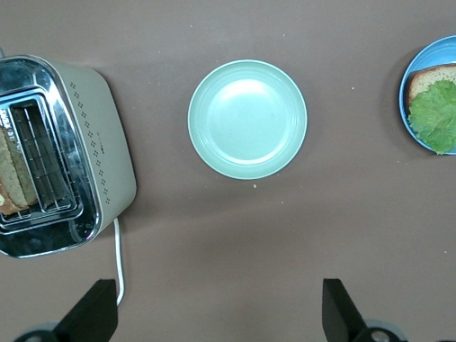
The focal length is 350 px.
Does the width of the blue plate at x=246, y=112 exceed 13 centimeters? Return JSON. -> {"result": true}
